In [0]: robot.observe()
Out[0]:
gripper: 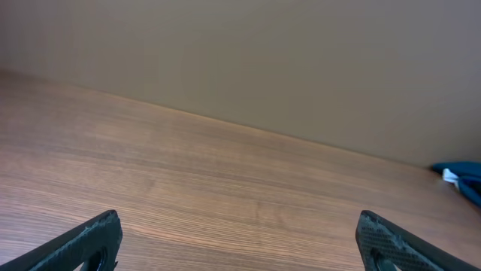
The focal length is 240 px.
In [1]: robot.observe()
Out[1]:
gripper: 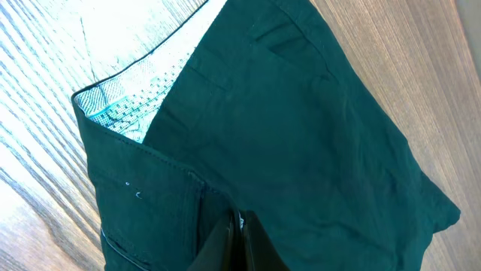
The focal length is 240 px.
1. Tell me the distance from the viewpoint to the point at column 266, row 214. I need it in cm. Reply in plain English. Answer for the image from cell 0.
The scene depth at the point at column 266, row 214 is 37.5 cm.
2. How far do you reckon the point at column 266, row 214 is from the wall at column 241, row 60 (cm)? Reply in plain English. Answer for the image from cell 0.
The direct distance between the point at column 266, row 214 and the wall at column 241, row 60 works out to 34.8 cm.
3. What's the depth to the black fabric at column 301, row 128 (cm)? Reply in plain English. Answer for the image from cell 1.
The camera's distance to the black fabric at column 301, row 128 comes out to 30.1 cm.
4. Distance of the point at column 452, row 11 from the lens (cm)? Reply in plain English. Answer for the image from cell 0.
The distance between the lens and the point at column 452, row 11 is 50.3 cm.
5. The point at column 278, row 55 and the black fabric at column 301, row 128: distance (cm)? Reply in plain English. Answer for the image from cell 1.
The Euclidean distance from the point at column 278, row 55 to the black fabric at column 301, row 128 measures 9.0 cm.
